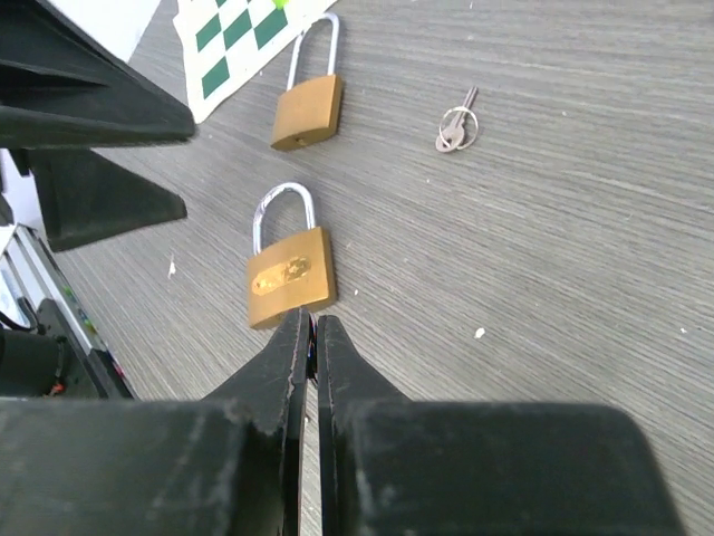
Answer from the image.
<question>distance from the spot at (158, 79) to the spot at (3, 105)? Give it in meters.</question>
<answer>Estimated: 0.415 meters.</answer>
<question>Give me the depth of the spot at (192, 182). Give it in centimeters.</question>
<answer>Approximately 43.1 centimeters.</answer>
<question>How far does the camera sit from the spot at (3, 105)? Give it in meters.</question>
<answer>Estimated at 0.161 meters.</answer>
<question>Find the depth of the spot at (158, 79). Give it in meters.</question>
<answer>Looks like 0.532 meters.</answer>
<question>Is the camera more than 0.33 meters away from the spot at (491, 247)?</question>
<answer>no</answer>
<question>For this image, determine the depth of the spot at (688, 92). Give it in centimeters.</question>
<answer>22.5 centimeters or so.</answer>
